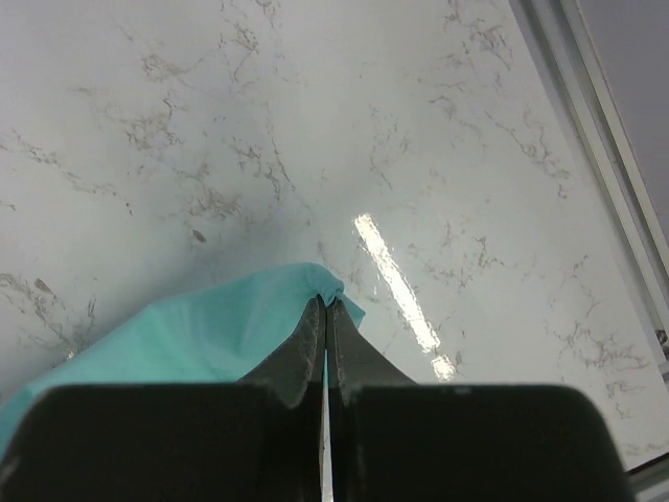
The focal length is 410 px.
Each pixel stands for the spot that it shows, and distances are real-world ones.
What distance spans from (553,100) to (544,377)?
0.220 metres

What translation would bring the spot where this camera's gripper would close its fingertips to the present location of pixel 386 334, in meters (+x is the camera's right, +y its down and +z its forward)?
(0.045, 0.045, 0.178)

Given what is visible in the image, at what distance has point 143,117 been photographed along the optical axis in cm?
29.2

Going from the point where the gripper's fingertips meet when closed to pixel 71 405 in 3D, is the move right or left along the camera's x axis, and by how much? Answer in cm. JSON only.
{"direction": "left", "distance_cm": 1.9}

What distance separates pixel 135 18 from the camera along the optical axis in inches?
11.02

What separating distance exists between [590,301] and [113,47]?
1.338ft

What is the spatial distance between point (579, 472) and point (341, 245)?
284 millimetres

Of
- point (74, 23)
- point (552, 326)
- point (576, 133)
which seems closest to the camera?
point (74, 23)

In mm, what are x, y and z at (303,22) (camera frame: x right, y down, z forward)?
(-20, -160, 284)

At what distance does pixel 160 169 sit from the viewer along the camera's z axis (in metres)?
0.299

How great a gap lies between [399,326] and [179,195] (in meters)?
0.197

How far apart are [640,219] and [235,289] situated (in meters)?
0.313

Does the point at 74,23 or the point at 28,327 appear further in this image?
the point at 28,327

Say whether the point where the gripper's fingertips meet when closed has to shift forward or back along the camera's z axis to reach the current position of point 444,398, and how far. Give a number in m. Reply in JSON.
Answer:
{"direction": "back", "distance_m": 0.116}

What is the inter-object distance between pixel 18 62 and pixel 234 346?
0.819 ft

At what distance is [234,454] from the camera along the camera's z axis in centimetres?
3.1

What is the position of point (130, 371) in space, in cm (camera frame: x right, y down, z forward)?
(-13.1, 7.7, 26.2)

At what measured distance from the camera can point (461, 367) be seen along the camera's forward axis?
1.097 ft

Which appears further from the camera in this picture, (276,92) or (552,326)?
(552,326)

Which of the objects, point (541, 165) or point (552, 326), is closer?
point (541, 165)

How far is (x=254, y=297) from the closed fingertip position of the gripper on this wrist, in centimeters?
11.0

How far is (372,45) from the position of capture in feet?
0.944

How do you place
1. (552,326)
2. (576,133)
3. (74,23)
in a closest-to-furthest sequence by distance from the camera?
(74,23) → (576,133) → (552,326)

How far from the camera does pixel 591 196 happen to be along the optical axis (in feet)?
1.027

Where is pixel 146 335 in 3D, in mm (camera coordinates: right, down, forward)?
(-117, 53, 257)

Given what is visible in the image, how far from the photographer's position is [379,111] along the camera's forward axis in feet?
0.972

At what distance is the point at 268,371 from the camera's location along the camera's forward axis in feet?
0.274
